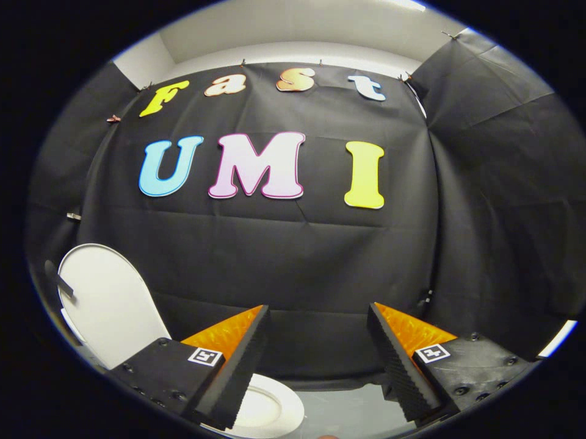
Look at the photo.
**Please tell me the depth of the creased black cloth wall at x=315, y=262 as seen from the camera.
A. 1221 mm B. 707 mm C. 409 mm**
B

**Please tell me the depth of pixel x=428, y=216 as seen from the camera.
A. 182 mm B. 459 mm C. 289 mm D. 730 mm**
D

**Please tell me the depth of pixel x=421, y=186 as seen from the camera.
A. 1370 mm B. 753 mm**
B

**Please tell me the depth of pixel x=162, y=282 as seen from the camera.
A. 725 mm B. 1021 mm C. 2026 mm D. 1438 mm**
A

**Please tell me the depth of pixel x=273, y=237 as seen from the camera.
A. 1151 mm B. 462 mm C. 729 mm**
C

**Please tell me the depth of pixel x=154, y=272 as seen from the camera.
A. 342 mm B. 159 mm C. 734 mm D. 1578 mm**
C

